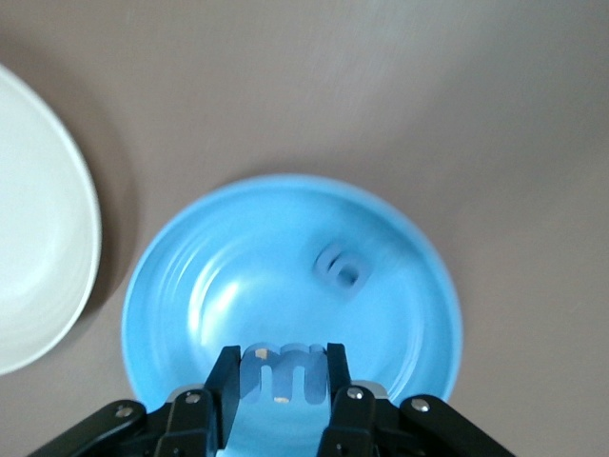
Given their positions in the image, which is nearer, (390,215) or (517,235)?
(390,215)

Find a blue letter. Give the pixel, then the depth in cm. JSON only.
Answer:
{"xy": [283, 372], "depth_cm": 14.3}

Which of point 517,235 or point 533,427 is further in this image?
point 533,427

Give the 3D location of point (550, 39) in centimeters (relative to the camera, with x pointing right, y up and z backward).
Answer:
(13.5, 10.5, -20.2)

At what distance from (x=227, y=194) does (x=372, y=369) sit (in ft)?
0.47

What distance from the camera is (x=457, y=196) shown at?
0.720 ft

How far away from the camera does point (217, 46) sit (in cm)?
20.9

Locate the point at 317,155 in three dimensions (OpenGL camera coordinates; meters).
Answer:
(0.006, 0.044, -0.218)

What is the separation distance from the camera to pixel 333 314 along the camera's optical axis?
23.1 centimetres

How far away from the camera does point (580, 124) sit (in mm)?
209

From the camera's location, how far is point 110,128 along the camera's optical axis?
0.722 ft

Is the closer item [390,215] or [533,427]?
[390,215]

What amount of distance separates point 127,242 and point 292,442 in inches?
6.77

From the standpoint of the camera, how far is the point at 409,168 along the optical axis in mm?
217

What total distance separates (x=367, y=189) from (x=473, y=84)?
84 mm

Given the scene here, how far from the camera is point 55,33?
211mm

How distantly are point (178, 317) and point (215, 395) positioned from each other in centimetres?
12.4

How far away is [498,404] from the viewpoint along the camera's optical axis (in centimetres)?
24.6
